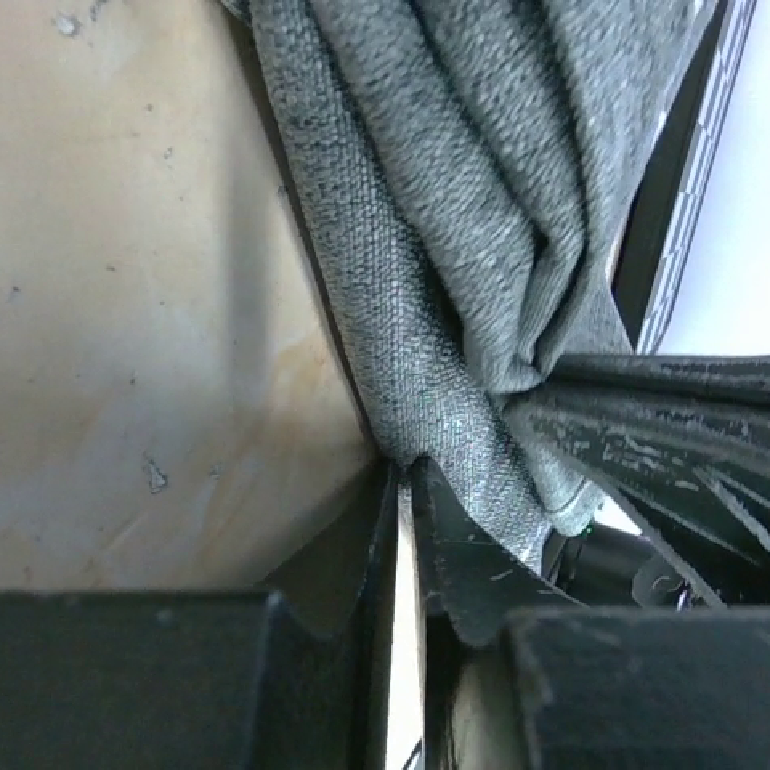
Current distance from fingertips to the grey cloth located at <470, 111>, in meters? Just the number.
0.082

